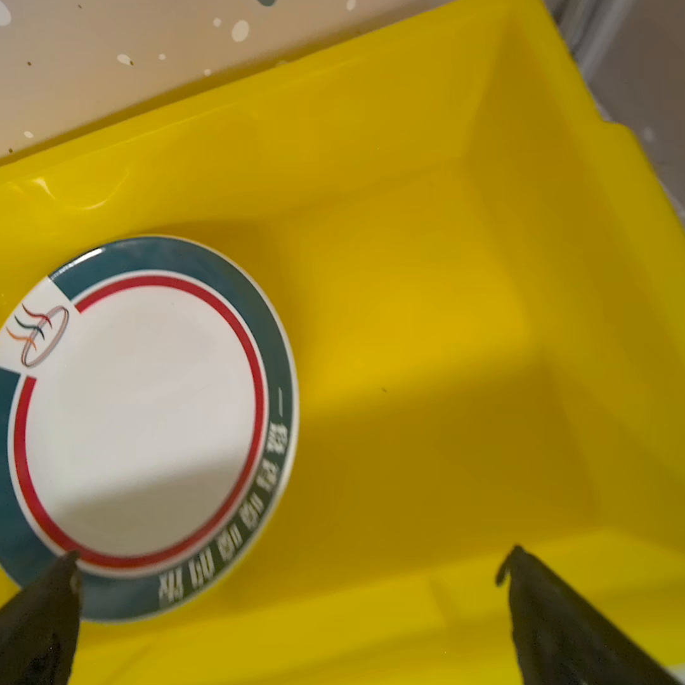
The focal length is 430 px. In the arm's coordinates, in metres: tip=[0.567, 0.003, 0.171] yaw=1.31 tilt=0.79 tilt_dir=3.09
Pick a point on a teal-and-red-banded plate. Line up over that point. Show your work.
Teal-and-red-banded plate: at (136, 408)
Going straight down, the gripper lands at: (350, 513)
Error right in the image ~ -0.123 m
Error up in the image ~ 0.056 m
Image right, in the arm's axes = (cos(yaw), sin(yaw)) = (cos(1.31), sin(1.31)) = (0.258, 0.966)
Image up, in the arm's axes = (-sin(yaw), cos(yaw)) = (-0.966, 0.258)
Move = error right * image right + error up * image up = -0.123 * (0.258, 0.966) + 0.056 * (-0.966, 0.258) = (-0.086, -0.104) m
Target = tip + move = (0.567, 0.003) + (-0.086, -0.104) = (0.481, -0.101) m
Distance to move = sqrt((-0.086)**2 + (-0.104)**2) = 0.135 m
Lined up to begin with (within 0.02 m)? 0.135 >= 0.02, so no
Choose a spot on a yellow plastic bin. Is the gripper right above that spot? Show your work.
Yellow plastic bin: at (453, 231)
Going straight down, the gripper lands at: (350, 513)
Error right in the image ~ 0.071 m
Error up in the image ~ 0.152 m
Image right, in the arm's axes = (cos(yaw), sin(yaw)) = (cos(1.31), sin(1.31)) = (0.258, 0.966)
Image up, in the arm's axes = (-sin(yaw), cos(yaw)) = (-0.966, 0.258)
Move = error right * image right + error up * image up = 0.071 * (0.258, 0.966) + 0.152 * (-0.966, 0.258) = (-0.129, 0.108) m
Target = tip + move = (0.567, 0.003) + (-0.129, 0.108) = (0.438, 0.111) m
Distance to move = sqrt((-0.129)**2 + 0.108**2) = 0.168 m
Lined up (within 0.02 m)? 0.168 >= 0.02, so no
